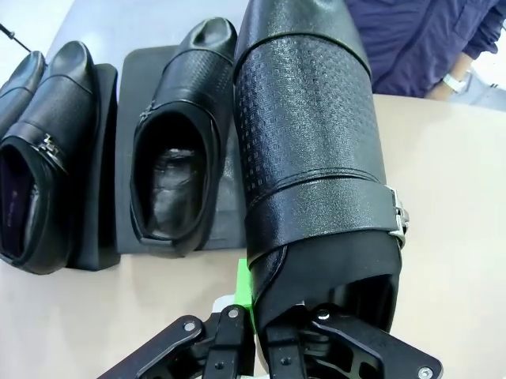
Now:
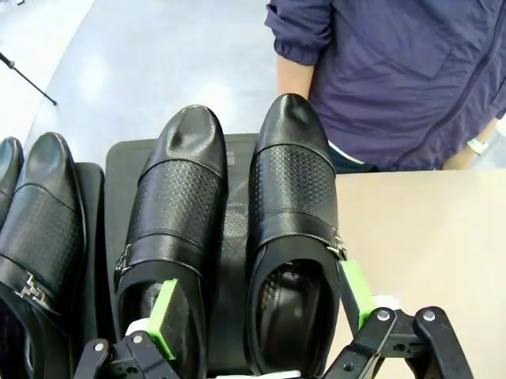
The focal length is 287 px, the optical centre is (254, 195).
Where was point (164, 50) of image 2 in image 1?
[159, 17]
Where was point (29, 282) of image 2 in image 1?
[46, 140]
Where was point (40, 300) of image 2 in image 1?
[53, 155]
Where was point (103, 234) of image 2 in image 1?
[113, 118]
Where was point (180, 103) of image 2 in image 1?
hidden
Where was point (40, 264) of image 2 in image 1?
[58, 130]
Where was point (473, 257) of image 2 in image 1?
[452, 173]
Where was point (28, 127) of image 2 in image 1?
hidden
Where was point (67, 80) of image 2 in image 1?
hidden
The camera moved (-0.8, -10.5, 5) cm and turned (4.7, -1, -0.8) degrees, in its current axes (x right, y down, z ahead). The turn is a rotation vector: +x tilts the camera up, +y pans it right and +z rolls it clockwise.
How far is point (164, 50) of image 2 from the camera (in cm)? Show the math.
In image 1: (159, 17)
Lens distortion: too large to triangulate
Depth by eye ~ 144.8 cm
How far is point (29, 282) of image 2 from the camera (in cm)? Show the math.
In image 1: (46, 140)
Lens distortion: too large to triangulate
Depth by eye ~ 17.2 cm
